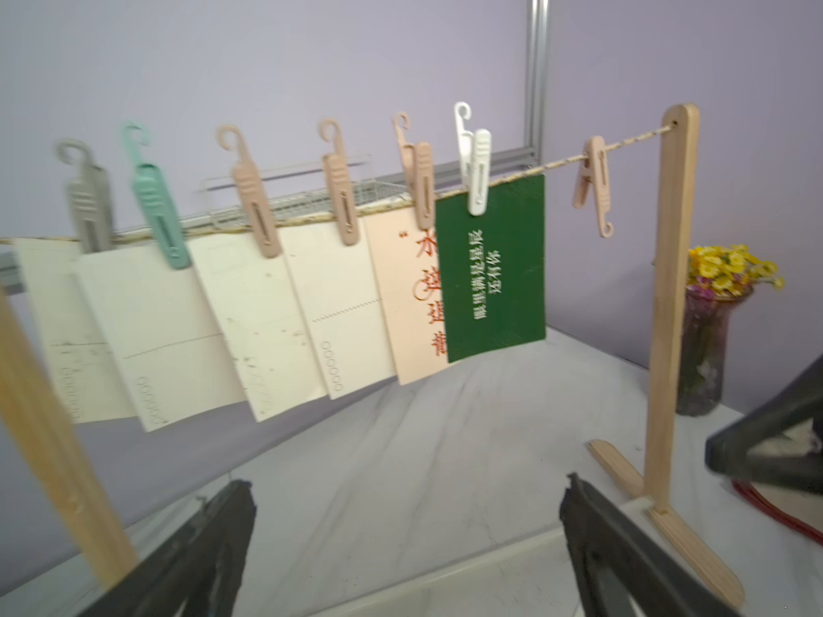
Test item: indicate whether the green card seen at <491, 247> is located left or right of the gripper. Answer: right
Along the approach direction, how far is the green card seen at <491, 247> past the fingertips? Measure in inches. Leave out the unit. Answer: 8.2
